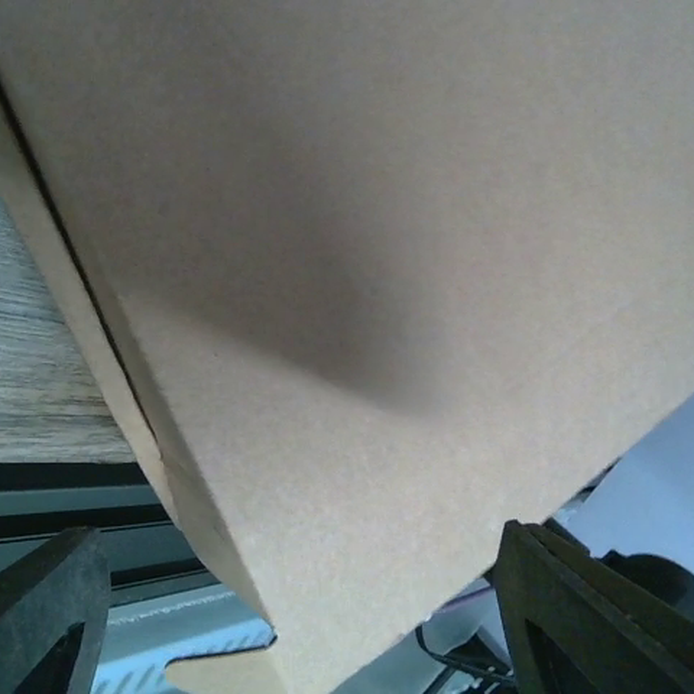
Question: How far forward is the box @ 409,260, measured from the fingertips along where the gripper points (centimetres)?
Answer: 3.1 cm.

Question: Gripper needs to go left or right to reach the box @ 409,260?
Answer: Right.

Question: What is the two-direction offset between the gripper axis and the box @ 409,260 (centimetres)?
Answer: Right by 2.0 cm; up by 4.3 cm.

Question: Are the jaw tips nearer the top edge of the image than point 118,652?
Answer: Yes.

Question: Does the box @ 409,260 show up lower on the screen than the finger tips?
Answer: No.

